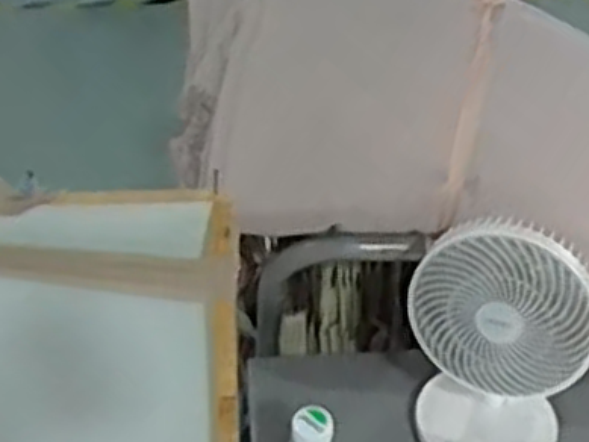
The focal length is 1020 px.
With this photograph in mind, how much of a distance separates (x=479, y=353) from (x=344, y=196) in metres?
0.205

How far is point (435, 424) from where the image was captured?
3.259 ft

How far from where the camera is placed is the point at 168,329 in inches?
37.99

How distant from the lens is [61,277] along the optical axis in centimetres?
76.6

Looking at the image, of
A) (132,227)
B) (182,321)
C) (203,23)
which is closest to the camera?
(132,227)

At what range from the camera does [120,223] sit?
75.8cm

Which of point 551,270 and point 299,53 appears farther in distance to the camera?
point 299,53

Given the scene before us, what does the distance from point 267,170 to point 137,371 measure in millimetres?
232

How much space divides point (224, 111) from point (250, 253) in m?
0.288

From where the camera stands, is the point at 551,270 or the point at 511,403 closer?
the point at 551,270

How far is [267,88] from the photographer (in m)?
1.025

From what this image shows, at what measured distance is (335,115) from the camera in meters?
1.008

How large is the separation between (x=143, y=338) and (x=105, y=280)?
19.7cm

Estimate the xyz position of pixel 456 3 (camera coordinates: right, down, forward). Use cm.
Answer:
(16.8, -22.5, 104.1)

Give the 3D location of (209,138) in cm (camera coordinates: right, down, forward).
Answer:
(-8.7, -8.5, 104.0)

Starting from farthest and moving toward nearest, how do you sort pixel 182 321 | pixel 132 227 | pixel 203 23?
pixel 203 23 > pixel 182 321 > pixel 132 227

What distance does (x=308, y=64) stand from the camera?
1024 mm

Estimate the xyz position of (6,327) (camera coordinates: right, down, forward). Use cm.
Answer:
(-25.1, 9.2, 89.2)

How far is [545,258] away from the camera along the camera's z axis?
2.723ft

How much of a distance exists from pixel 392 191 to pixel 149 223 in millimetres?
307

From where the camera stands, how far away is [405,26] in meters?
1.040

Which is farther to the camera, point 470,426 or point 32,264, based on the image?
point 470,426

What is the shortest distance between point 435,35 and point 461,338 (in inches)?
12.65
